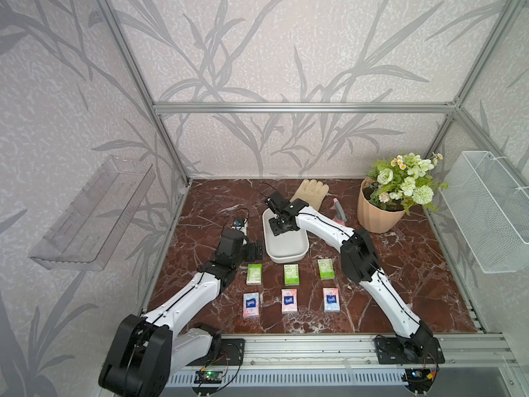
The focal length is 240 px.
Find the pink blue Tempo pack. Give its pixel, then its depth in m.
(251, 300), 0.822 m
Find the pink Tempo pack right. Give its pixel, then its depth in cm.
(289, 295), 83.6 cm
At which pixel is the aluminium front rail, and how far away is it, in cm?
(295, 352), 76.1 cm
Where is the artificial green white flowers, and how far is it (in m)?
(386, 182), 0.860 m
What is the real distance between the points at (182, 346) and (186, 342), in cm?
2.2
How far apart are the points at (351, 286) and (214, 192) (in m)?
0.75
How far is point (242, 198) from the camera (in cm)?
115.6
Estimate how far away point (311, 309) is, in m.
0.83
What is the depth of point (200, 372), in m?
0.71
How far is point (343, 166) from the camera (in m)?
1.23
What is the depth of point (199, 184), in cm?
121.3
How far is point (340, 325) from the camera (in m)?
0.80
